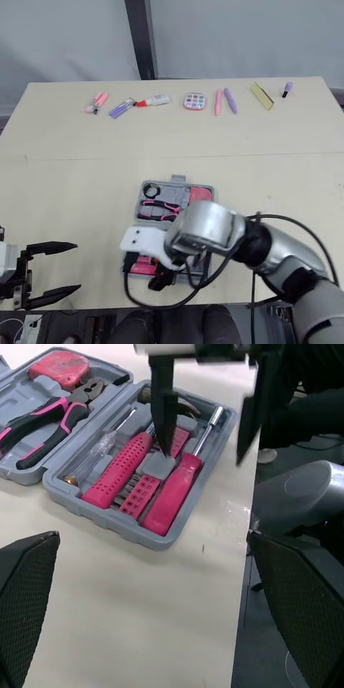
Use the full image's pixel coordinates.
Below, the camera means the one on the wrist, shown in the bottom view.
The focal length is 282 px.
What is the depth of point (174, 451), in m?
0.27
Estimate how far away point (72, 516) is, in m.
0.23
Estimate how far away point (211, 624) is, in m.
0.19
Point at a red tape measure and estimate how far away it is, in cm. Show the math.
Location: (62, 363)
Opposite edges: (37, 361), (86, 377)
Span in the image = √((86 − 37)² + (377 − 361)²) = 52 px
True span ≈ 6.1 cm
Distance from the camera = focal length × true span ÷ span in the image = 282 × 6.1 ÷ 52 = 33.1 cm
